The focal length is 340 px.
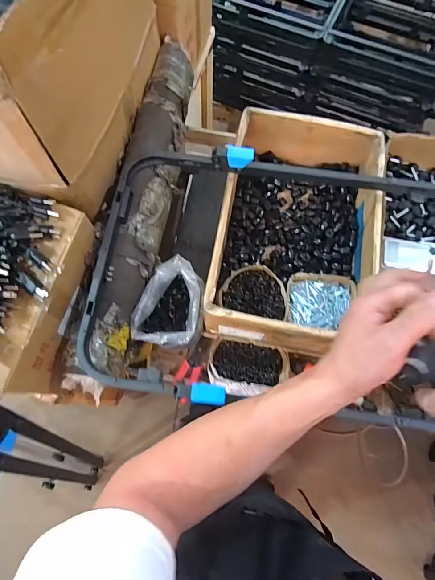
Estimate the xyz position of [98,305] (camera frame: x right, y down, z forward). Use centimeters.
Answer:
(-22.6, 3.0, 65.3)

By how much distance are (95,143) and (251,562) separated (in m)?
0.710

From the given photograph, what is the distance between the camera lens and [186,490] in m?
0.344

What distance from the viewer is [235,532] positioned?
1.296ft

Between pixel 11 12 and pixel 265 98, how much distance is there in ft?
4.828

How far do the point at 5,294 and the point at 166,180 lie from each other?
40.2 centimetres

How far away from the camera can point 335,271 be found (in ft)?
2.807

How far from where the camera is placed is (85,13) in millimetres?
542

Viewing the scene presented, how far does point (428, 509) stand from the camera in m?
1.286

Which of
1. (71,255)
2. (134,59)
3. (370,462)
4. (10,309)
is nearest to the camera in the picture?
(10,309)

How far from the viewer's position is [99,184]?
29.67 inches

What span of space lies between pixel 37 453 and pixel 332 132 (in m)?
1.083

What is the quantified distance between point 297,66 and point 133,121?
0.993 meters

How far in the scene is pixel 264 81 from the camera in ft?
5.294

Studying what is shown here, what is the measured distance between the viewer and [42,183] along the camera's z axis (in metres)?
0.620

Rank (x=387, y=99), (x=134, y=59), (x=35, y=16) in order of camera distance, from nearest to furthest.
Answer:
1. (x=35, y=16)
2. (x=134, y=59)
3. (x=387, y=99)

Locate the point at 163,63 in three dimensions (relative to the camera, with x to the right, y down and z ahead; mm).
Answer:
(-135, -567, 862)

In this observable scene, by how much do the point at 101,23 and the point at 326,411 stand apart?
27.57 inches

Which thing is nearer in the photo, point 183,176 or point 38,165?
point 38,165

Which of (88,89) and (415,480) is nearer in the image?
(88,89)

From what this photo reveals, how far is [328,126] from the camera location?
834mm

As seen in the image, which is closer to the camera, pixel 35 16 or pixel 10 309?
pixel 35 16

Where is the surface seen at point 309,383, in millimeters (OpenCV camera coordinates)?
(92, 94, 345)
